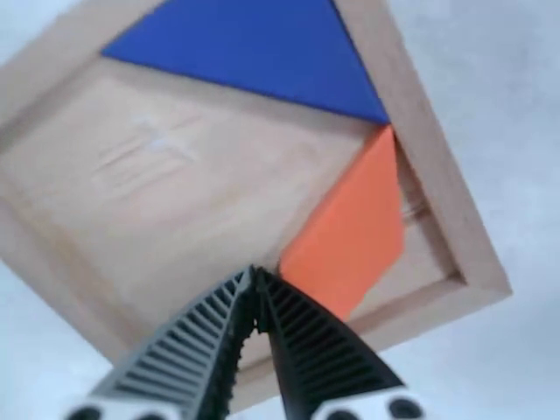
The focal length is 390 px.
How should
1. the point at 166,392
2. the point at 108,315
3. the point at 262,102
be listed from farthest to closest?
the point at 108,315 → the point at 262,102 → the point at 166,392

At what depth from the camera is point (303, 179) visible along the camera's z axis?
4.42 inches

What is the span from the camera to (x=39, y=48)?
97 mm

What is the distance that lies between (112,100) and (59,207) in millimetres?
38

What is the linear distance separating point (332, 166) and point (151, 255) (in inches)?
2.46

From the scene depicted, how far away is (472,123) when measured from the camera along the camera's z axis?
0.102m

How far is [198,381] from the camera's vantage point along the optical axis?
83mm

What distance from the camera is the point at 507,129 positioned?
3.99 inches

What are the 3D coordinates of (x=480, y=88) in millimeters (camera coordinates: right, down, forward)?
(49, -30, 98)

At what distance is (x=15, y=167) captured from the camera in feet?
0.365

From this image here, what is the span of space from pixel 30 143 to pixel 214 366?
0.078 metres

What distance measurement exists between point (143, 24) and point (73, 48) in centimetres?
1.9

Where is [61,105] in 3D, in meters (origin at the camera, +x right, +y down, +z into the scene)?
(-0.057, -0.027, 0.103)

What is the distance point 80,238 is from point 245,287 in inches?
2.12

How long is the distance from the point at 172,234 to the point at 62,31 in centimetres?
6.0

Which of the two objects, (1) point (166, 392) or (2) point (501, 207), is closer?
(1) point (166, 392)

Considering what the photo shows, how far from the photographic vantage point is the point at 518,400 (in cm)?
13.9

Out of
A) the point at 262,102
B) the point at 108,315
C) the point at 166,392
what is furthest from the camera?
the point at 108,315

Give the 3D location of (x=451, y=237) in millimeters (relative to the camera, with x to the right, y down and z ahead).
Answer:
(50, 8, 115)

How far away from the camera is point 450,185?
0.356 feet

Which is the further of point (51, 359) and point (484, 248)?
point (51, 359)

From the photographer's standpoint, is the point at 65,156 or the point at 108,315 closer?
the point at 65,156

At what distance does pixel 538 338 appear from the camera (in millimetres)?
129
